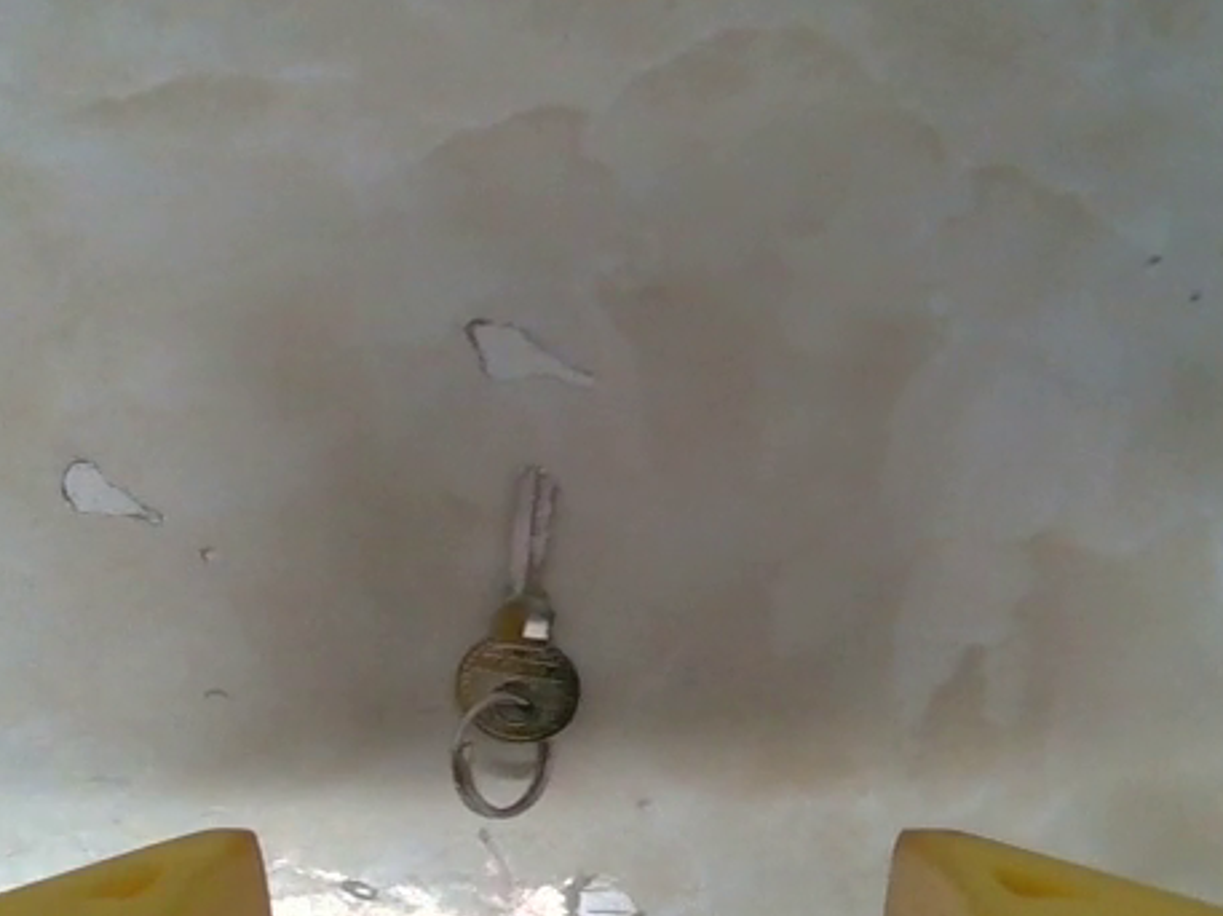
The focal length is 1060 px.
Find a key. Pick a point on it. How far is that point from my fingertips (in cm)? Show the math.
Where the fingertips would meet: at (580, 883), depth ≈ 9.3 cm
Key: at (515, 660), depth ≈ 13.3 cm
Forward = object depth − fingertip depth = 13.3 − 9.3 = 4.0 cm
Right of the fingertips ≈ -0.8 cm
Down from the fingertips ≈ -1.3 cm
Straight-line distance = √(forward² + right² + down²) = √(4.0² + (-0.8)² + (-1.3)²) = 4.3 cm
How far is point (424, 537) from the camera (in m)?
0.131
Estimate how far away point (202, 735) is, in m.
0.129
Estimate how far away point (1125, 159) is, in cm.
14.0
